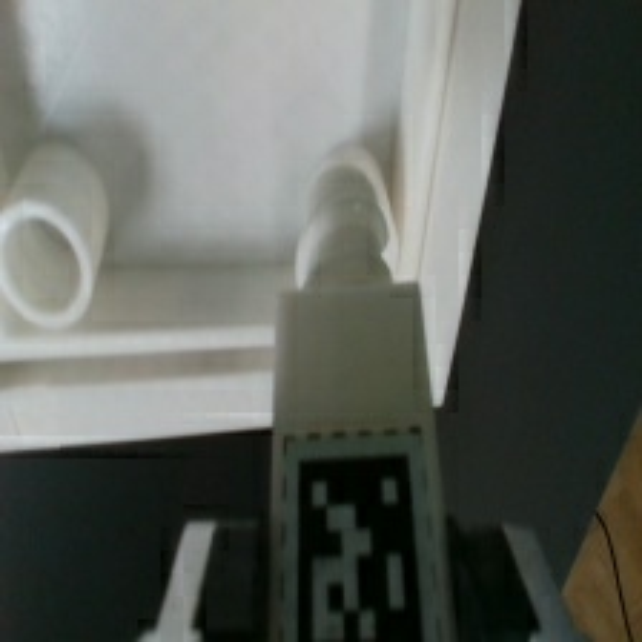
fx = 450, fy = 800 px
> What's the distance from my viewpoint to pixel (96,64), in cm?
16.3 centimeters
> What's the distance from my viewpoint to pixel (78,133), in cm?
17.0 centimeters
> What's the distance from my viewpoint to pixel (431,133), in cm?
16.0 centimeters
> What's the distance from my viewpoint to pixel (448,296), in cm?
19.0 centimeters
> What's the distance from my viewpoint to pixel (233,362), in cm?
19.1 centimeters
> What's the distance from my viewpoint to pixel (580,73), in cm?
18.9 centimeters
